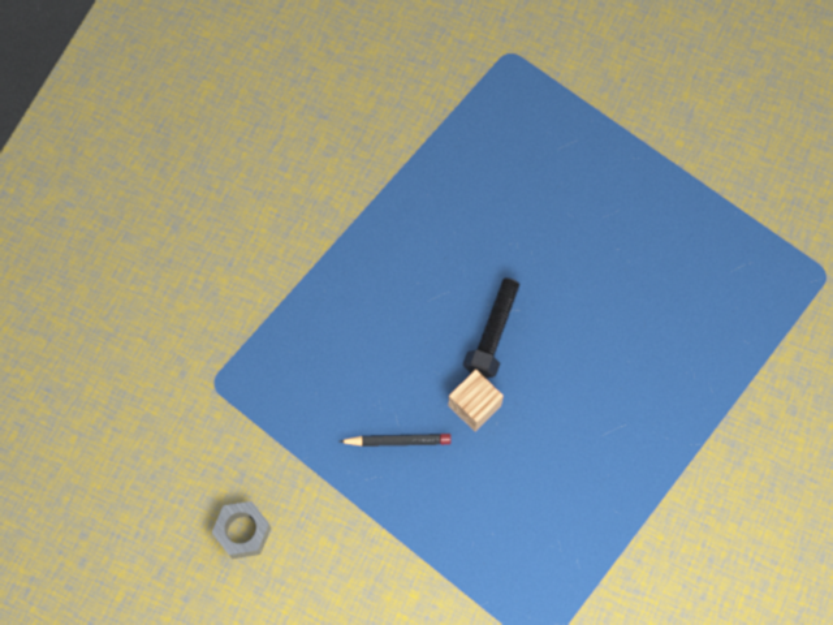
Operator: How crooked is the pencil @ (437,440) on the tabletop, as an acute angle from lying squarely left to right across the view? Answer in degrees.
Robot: 1°
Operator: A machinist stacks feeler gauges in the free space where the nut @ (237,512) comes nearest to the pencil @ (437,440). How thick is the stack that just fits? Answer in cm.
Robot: 8cm
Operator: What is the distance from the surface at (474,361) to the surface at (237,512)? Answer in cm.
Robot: 22cm
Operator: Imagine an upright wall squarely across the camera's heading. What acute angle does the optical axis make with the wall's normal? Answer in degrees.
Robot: 70°
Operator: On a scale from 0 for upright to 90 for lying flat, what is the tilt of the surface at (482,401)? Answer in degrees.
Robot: 90°
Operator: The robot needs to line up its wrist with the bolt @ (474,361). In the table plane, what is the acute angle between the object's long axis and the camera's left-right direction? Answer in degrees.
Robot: 70°
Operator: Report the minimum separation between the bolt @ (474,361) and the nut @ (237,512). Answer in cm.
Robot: 20cm
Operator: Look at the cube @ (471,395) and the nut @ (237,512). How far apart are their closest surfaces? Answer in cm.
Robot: 17cm
